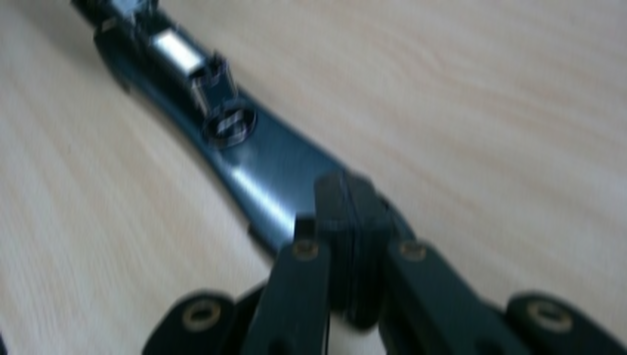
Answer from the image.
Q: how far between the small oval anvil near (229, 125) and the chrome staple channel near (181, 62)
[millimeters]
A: 35
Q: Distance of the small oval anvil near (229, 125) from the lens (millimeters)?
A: 158
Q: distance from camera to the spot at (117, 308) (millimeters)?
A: 131
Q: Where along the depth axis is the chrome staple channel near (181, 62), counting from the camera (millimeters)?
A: 147
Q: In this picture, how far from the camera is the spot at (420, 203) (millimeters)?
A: 149
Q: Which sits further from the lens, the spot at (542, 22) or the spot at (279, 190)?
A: spot at (542, 22)
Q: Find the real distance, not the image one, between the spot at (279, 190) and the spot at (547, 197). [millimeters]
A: 124
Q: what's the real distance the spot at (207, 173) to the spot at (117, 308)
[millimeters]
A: 70
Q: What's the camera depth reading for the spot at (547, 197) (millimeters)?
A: 147
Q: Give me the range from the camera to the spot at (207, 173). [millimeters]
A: 164
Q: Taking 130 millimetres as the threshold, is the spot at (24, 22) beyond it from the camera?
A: Yes.
